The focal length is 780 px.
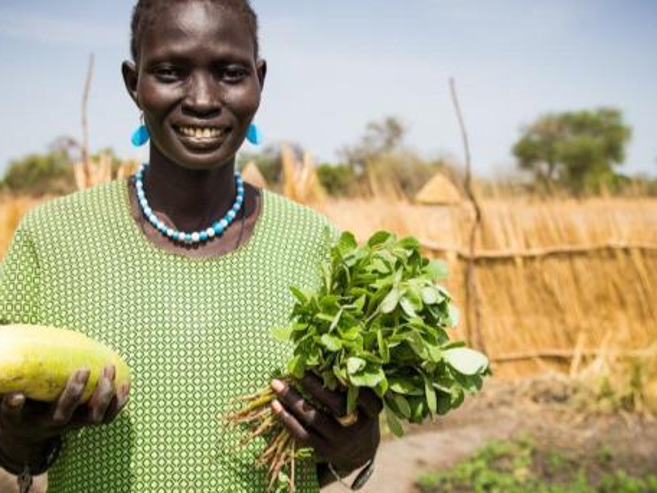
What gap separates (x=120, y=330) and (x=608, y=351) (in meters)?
7.89

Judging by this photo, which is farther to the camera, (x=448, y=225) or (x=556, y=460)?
(x=448, y=225)

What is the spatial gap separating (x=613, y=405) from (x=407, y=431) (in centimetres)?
207

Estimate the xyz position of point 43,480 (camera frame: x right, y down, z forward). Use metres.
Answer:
(-2.23, 1.83, 6.11)

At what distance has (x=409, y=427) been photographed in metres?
7.88

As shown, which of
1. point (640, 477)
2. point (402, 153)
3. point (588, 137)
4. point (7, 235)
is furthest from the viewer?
point (588, 137)

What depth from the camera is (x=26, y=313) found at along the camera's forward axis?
175cm

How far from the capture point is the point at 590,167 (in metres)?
55.5

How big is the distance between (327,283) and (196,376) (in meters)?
0.37

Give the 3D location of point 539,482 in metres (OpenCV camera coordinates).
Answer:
(1.67, 1.87, 6.22)

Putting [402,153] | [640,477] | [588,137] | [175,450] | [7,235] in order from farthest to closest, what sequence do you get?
1. [588,137]
2. [402,153]
3. [7,235]
4. [640,477]
5. [175,450]

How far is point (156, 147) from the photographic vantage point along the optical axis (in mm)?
1885

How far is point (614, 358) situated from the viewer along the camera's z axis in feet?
28.3

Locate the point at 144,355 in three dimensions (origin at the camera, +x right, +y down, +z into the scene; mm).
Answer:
(-401, 237, 1705)

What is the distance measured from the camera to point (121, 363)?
158 centimetres

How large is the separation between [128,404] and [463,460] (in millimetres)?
5432

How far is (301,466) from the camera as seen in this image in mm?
1805

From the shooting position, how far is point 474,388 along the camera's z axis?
5.67 feet

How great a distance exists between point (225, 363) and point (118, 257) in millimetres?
352

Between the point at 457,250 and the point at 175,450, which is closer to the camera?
the point at 175,450

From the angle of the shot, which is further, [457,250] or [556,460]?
[457,250]

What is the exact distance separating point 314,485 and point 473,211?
7.61m

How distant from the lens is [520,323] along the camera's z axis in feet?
29.9
